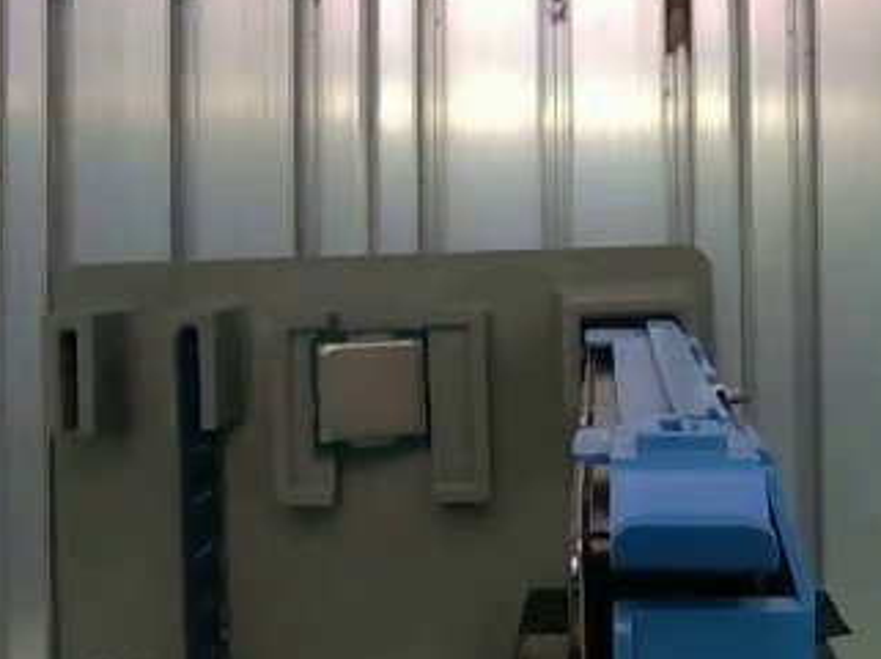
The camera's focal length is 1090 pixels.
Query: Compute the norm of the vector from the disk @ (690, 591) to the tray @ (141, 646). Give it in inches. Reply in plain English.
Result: The Euclidean distance from the disk @ (690, 591) to the tray @ (141, 646) measures 11.2 inches.
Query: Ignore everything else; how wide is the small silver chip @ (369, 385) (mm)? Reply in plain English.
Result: The width of the small silver chip @ (369, 385) is 32 millimeters.
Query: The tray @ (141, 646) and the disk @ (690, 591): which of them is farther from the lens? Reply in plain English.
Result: Depth comparison of the tray @ (141, 646) and the disk @ (690, 591): the farther is the tray.
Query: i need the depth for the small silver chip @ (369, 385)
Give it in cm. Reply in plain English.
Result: Seen from the camera, the small silver chip @ (369, 385) lies at a depth of 33.1 centimeters.
